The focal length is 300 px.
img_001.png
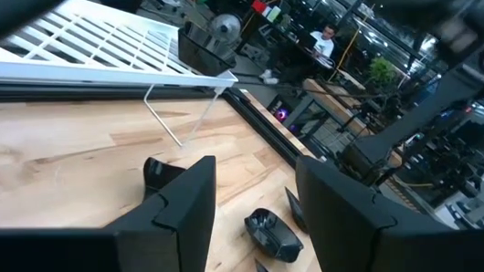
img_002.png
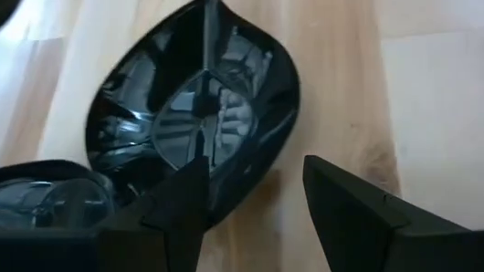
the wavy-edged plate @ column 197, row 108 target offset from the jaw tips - 25mm to the left, 14mm up and 31mm forward
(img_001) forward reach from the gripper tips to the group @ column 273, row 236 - 255mm
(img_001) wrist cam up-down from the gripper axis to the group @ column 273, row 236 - 254mm down
